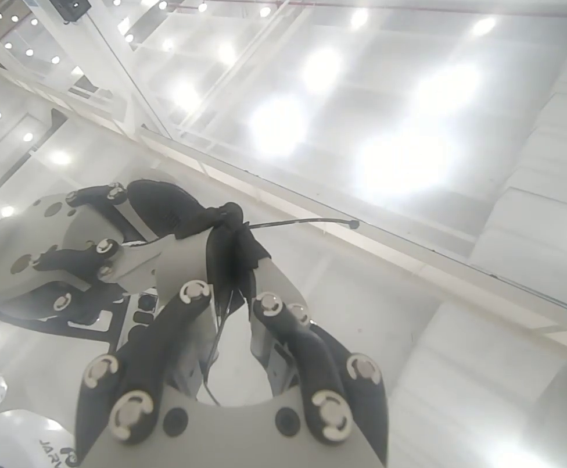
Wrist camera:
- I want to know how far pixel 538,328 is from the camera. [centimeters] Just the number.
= 330
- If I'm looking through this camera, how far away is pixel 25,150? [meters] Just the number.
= 4.63
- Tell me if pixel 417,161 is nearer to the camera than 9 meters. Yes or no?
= Yes.
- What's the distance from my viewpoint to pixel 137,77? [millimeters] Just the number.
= 4986
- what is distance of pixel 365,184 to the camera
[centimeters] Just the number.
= 384
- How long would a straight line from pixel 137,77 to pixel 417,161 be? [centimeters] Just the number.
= 543
